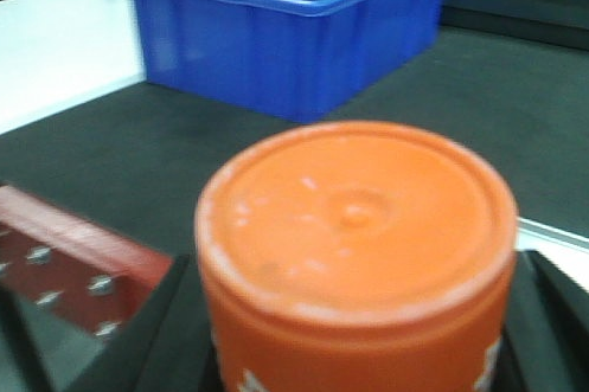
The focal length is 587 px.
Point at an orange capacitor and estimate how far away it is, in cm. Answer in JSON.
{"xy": [355, 223], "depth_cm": 8.3}
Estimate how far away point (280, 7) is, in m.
0.695
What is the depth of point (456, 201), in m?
0.087
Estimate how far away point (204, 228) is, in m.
0.082
